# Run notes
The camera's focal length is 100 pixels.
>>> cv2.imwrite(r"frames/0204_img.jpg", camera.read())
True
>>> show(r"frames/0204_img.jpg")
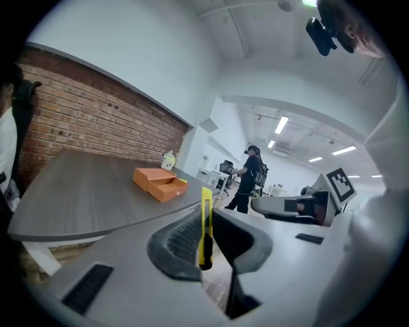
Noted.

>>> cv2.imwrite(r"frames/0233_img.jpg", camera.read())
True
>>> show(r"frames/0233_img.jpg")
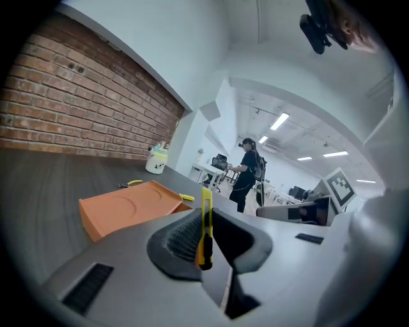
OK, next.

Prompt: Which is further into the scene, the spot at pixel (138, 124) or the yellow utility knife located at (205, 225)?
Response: the spot at pixel (138, 124)

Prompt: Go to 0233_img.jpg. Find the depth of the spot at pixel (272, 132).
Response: 3.93 metres

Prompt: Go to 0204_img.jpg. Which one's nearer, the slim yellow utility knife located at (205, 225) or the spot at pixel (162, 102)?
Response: the slim yellow utility knife located at (205, 225)

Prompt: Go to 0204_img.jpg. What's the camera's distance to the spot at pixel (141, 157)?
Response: 1.06 metres

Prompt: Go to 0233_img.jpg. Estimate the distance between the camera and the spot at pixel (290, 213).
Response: 0.11 metres

